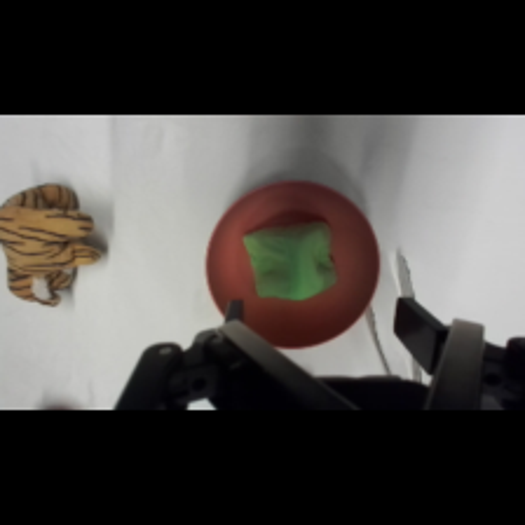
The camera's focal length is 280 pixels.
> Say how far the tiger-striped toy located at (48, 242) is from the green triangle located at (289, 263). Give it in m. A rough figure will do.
The segment joining the tiger-striped toy located at (48, 242) and the green triangle located at (289, 263) has a length of 0.24 m.
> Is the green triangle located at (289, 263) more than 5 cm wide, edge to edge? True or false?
true
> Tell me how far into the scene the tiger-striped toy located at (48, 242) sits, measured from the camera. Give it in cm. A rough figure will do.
Measured from the camera, the tiger-striped toy located at (48, 242) is 28 cm away.
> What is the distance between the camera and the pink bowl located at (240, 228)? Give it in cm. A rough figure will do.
The pink bowl located at (240, 228) appears at a camera distance of 32 cm.
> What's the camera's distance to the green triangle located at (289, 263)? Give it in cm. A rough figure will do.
The distance between the lens and the green triangle located at (289, 263) is 31 cm.
